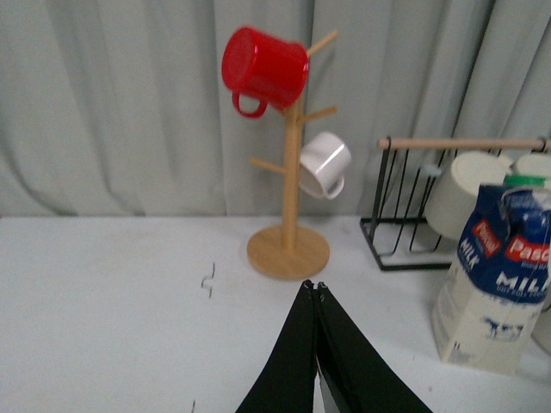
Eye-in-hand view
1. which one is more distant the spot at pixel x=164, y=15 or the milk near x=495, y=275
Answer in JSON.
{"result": "spot at pixel x=164, y=15"}
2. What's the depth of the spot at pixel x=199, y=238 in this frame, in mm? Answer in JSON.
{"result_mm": 558}
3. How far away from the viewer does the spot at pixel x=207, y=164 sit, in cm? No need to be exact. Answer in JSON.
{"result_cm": 54}
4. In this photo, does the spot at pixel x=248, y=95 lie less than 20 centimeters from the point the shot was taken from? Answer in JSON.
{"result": false}
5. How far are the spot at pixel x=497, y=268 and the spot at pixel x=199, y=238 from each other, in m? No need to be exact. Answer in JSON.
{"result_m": 0.41}
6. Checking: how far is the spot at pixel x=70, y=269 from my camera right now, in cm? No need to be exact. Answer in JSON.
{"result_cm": 49}
